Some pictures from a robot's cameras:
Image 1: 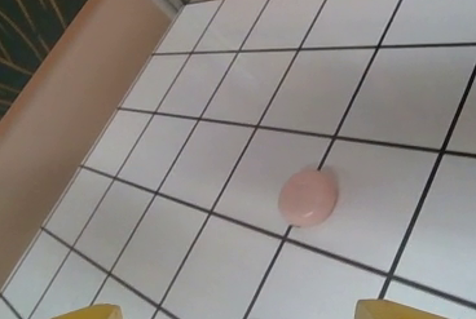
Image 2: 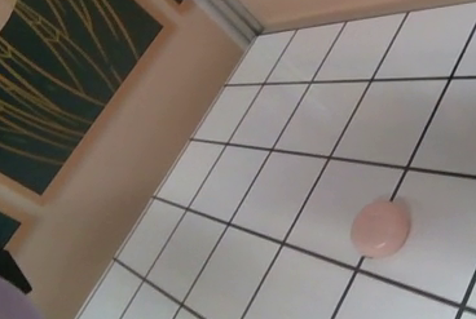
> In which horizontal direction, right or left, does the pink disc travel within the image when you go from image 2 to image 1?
left
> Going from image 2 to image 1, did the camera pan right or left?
right
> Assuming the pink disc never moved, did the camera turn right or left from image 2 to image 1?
right
